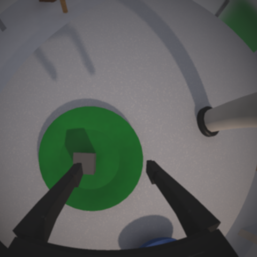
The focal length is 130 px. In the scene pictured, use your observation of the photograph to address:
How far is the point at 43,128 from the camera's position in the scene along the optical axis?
0.884 feet

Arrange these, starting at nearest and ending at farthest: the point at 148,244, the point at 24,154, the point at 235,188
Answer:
the point at 148,244
the point at 24,154
the point at 235,188

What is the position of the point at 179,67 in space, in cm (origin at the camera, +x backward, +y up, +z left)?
(-36.4, 19.6, -17.0)

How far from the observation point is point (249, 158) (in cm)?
36.6

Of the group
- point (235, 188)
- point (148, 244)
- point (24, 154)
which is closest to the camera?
point (148, 244)

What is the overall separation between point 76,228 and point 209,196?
392 mm

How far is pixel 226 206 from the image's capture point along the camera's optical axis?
1.035ft

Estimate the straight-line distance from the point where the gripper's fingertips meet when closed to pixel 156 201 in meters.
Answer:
0.211

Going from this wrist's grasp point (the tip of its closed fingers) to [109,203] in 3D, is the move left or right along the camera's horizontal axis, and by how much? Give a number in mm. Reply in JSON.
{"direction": "left", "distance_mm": 23}

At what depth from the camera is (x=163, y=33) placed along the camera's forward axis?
388 mm

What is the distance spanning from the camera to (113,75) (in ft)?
1.055

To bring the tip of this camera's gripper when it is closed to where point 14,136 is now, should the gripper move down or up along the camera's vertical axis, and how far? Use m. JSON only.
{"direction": "up", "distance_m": 0.025}

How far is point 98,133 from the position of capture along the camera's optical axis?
11.27 inches

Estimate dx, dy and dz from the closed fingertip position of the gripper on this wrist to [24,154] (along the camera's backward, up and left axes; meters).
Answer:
(-0.100, -0.020, 0.247)

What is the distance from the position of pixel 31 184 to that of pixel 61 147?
13.6cm

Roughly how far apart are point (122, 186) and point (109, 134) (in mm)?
123

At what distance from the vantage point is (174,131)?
1.053 ft

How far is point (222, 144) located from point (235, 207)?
0.952 feet

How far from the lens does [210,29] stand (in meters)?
0.477

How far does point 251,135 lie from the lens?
0.387 m

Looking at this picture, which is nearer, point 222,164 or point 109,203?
point 109,203

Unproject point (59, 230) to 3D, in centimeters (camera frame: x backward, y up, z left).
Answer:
(-22.9, -27.1, 17.1)

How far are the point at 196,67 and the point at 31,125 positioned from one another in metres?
0.546

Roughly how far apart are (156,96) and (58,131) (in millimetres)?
262

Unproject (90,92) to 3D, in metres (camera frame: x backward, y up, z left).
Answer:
(-0.303, 0.091, 0.095)
